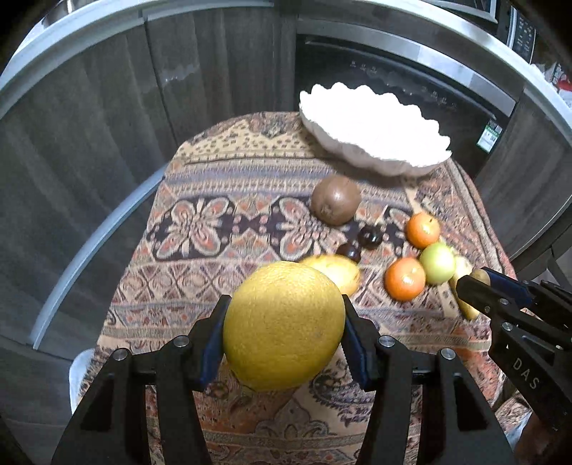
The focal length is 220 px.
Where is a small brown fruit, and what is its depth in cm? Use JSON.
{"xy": [336, 197], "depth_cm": 23.4}
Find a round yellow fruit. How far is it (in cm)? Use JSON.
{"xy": [285, 320], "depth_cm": 7.9}
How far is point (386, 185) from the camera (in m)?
0.309
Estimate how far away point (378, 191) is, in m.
0.301
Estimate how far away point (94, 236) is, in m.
0.317
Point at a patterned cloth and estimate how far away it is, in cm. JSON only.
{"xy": [229, 212], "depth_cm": 27.3}
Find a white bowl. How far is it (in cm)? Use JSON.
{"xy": [386, 136], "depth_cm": 36.6}
